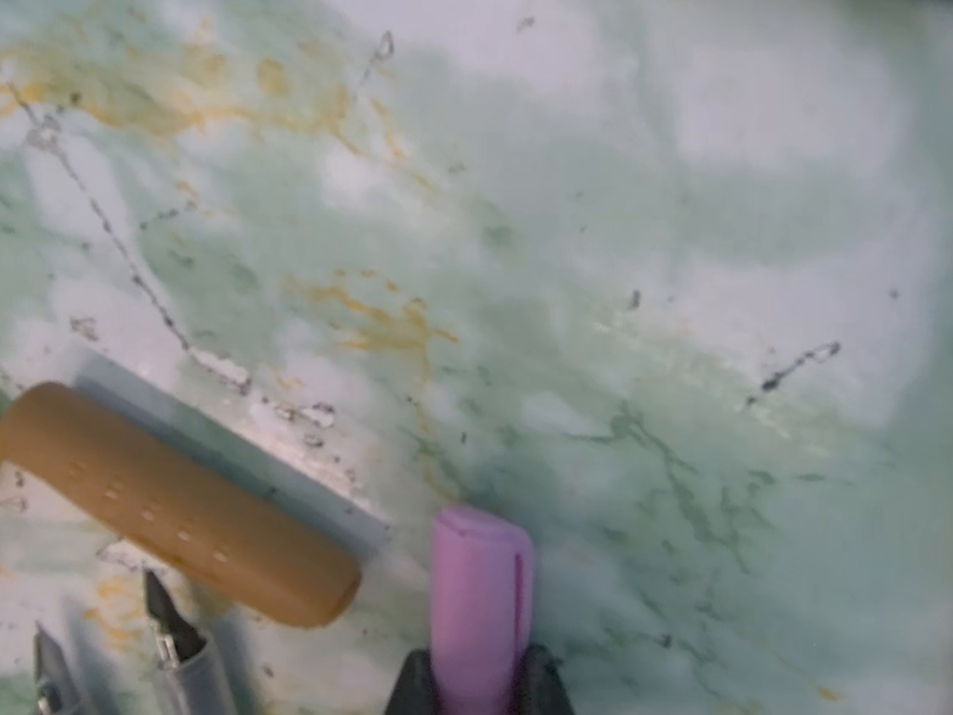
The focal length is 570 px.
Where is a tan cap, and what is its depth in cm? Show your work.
Pixel: (227, 537)
Edges: (8, 409), (345, 608)
Span in the image = sqrt((345 - 8)^2 + (608 - 409)^2) = 391 px
True span ≈ 5.8 cm
Distance from the camera = focal length * true span / span in the image = 570 * 5.8 / 391 = 8.5 cm
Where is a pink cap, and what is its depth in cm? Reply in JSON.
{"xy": [482, 548], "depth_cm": 8.4}
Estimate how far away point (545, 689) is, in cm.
8.0
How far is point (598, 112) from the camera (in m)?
0.08
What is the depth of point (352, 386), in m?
0.09
